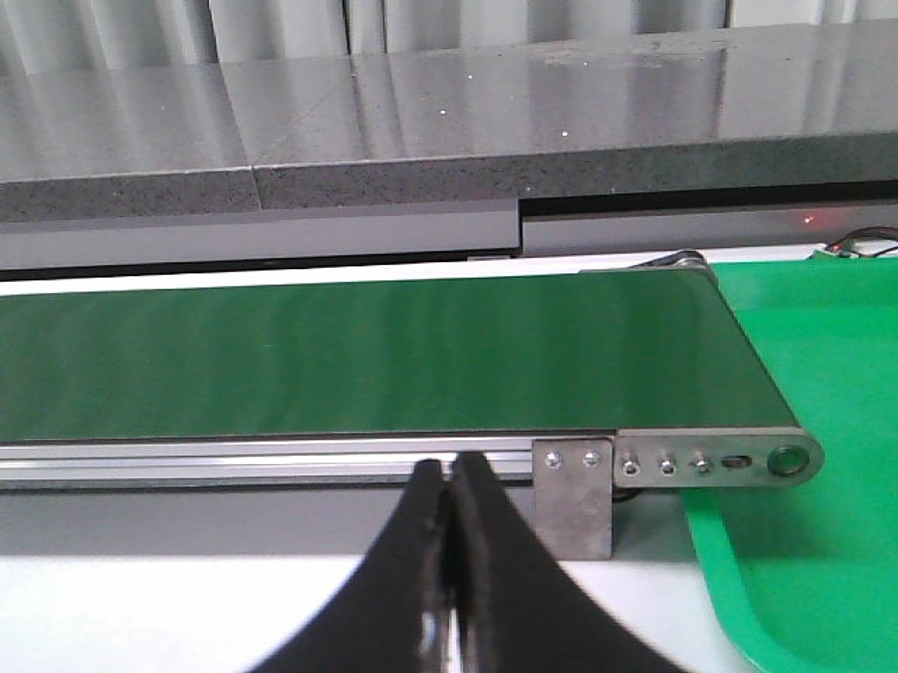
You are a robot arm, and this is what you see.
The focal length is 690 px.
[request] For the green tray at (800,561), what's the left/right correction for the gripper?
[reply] Right 6 in.
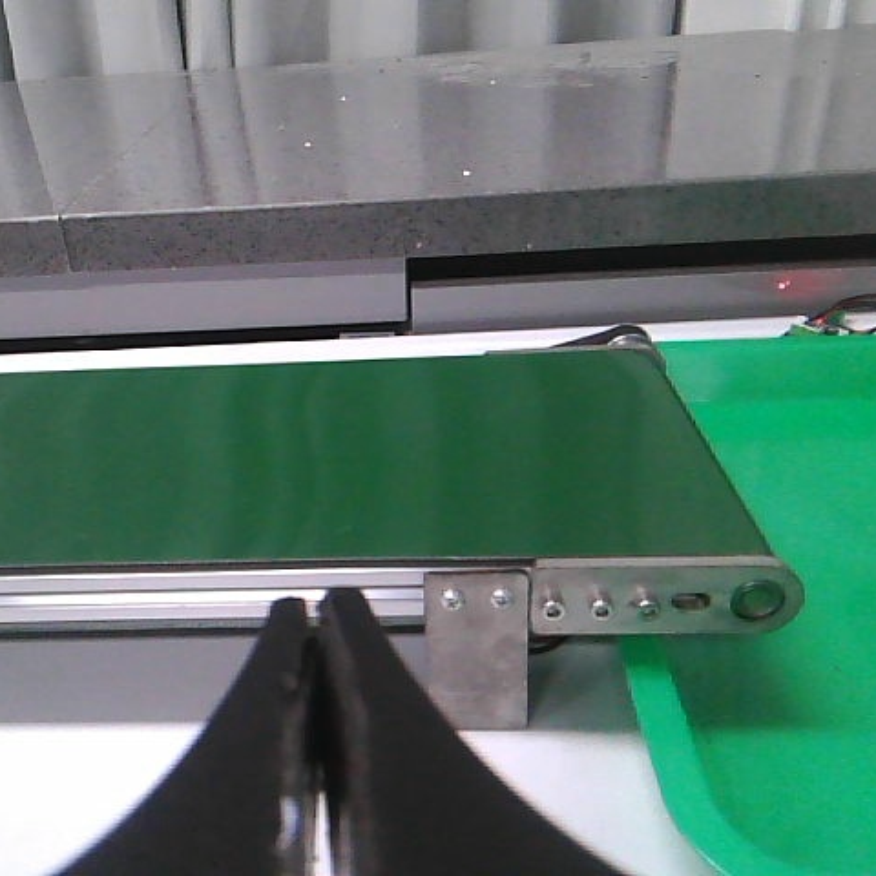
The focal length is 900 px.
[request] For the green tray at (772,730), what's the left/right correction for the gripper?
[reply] Right 6 in.
